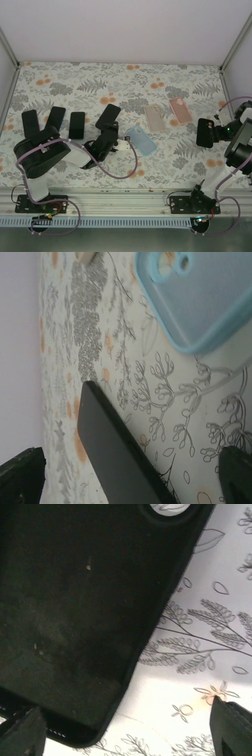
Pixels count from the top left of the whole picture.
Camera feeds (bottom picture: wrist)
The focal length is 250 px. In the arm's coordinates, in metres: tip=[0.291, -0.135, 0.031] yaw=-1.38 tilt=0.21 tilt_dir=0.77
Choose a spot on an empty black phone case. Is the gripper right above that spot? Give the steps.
Empty black phone case: at (66, 604)
Where the gripper would land: (139, 687)
Error right in the picture: about -0.030 m
Error up in the picture: about 0.040 m
Picture right, in the arm's axes = (cos(yaw), sin(yaw)) = (cos(-1.38), sin(-1.38)) = (0.190, -0.982)
Picture up, in the arm's axes = (-sin(yaw), cos(yaw)) = (0.982, 0.190)
Move = error right * picture right + error up * picture up = -0.030 * (0.190, -0.982) + 0.040 * (0.982, 0.190) = (0.034, 0.037) m
Goal = tip + move = (0.291, -0.135) + (0.034, 0.037) = (0.325, -0.098) m
Distance to move = sqrt(0.034^2 + 0.037^2) = 0.050 m
Lined up (within 0.02 m)? 0.050 >= 0.02, so no
